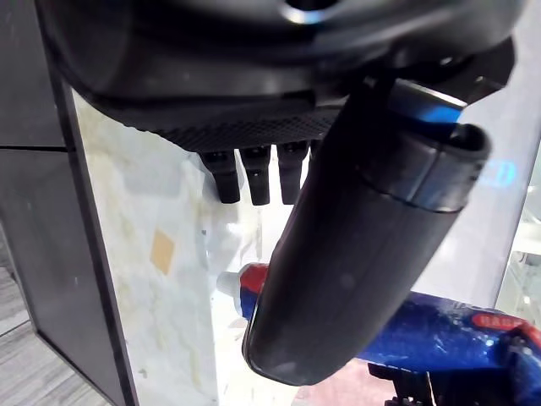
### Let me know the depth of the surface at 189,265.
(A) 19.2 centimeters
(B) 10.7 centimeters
A

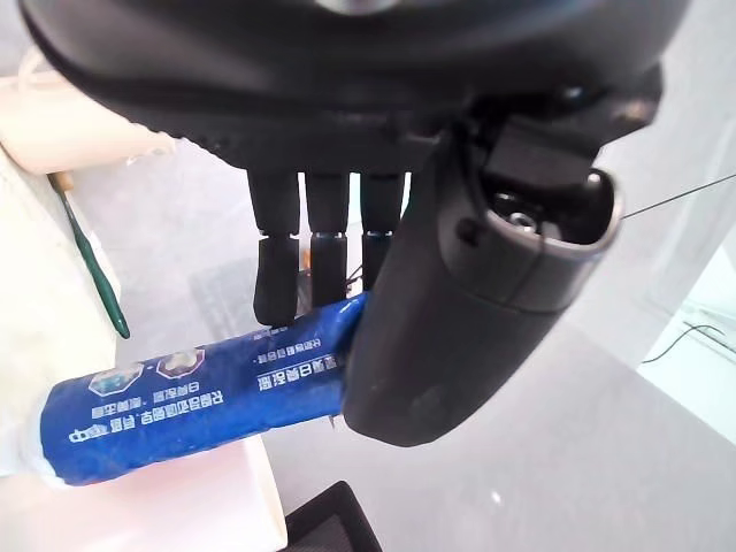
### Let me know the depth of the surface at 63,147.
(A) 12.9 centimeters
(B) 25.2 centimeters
B

